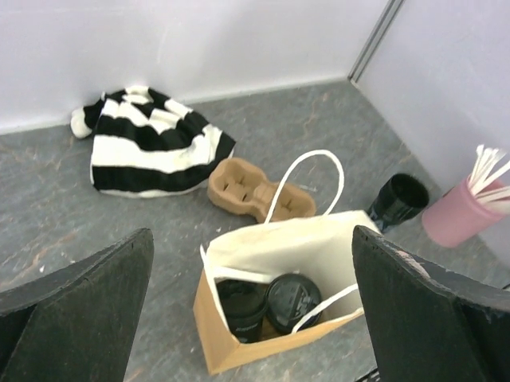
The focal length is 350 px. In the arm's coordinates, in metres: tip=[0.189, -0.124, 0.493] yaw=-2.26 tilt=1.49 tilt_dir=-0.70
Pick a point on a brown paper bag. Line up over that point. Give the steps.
Brown paper bag: pixel (258, 252)
Going straight down, the gripper lands at: (187, 375)
Error right in the picture ~ 0.075 m
Error up in the picture ~ 0.137 m
Picture right, in the arm's axes = (cos(yaw), sin(yaw)) = (cos(-2.26), sin(-2.26)) = (-0.636, -0.772)
Picture up, in the arm's axes = (-sin(yaw), cos(yaw)) = (0.772, -0.636)
Move = error right * picture right + error up * picture up = 0.075 * (-0.636, -0.772) + 0.137 * (0.772, -0.636) = (0.058, -0.145) m
New position = tip + move = (0.189, -0.124) + (0.058, -0.145) = (0.247, -0.269) m
Length of the move = sqrt(0.058**2 + (-0.145)**2) = 0.156 m
Lined up before moving (within 0.02 m)? 0.156 >= 0.02, so no
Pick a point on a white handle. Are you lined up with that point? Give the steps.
White handle: pixel (347, 290)
Going straight down, the gripper lands at: (187, 375)
Error right in the picture ~ 0.192 m
Error up in the picture ~ 0.084 m
Picture right, in the arm's axes = (cos(yaw), sin(yaw)) = (cos(-2.26), sin(-2.26)) = (-0.636, -0.772)
Picture up, in the arm's axes = (-sin(yaw), cos(yaw)) = (0.772, -0.636)
Move = error right * picture right + error up * picture up = 0.192 * (-0.636, -0.772) + 0.084 * (0.772, -0.636) = (-0.057, -0.202) m
New position = tip + move = (0.189, -0.124) + (-0.057, -0.202) = (0.132, -0.326) m
Length of the move = sqrt((-0.057)**2 + (-0.202)**2) = 0.210 m
Lined up (within 0.02 m)? 0.210 >= 0.02, so no
